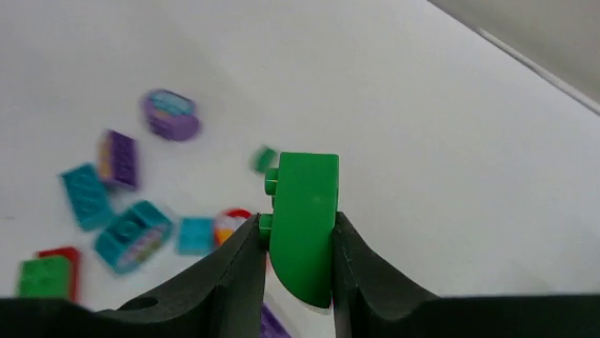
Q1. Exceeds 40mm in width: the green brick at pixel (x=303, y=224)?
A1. nope

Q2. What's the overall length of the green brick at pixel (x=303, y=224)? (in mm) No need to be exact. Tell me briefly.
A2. It comes to about 46mm.

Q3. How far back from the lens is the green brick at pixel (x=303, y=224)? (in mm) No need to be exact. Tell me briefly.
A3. Somewhere near 128mm.

